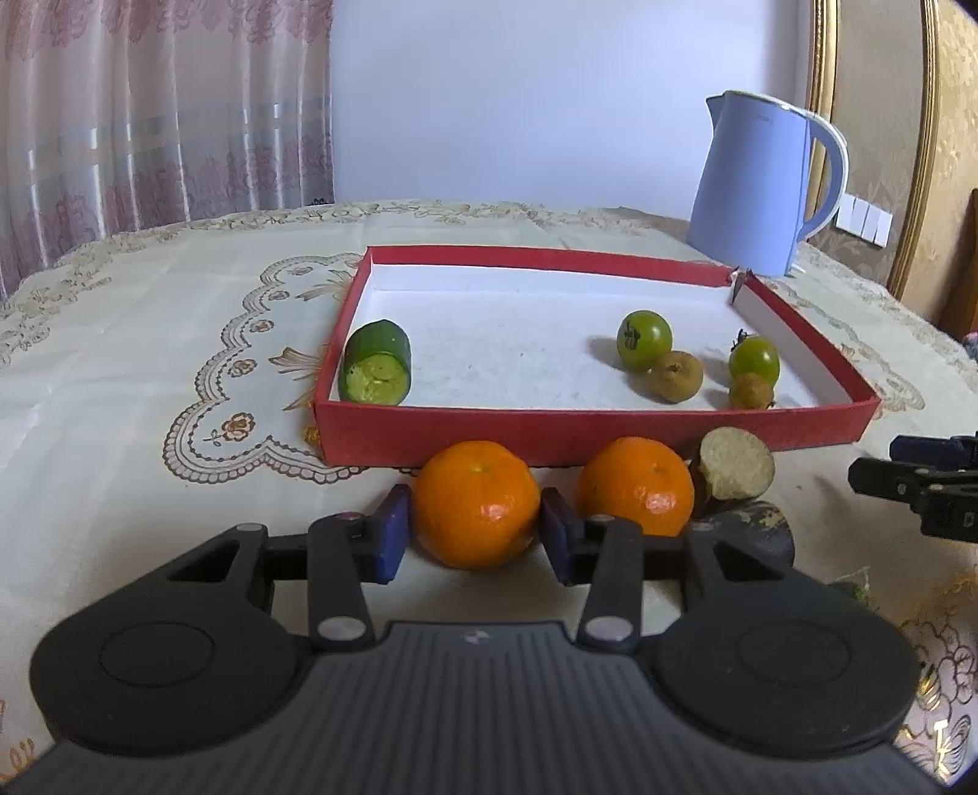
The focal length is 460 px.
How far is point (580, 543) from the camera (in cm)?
10.3
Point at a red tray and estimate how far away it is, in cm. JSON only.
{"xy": [511, 332], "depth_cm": 28.6}
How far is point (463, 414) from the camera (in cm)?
16.9
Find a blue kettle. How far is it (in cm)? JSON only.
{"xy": [749, 208], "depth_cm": 45.8}
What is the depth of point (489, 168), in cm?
109.8
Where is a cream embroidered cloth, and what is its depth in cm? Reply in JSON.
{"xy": [158, 366], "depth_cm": 23.5}
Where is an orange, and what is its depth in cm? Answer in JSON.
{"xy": [477, 498], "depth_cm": 13.5}
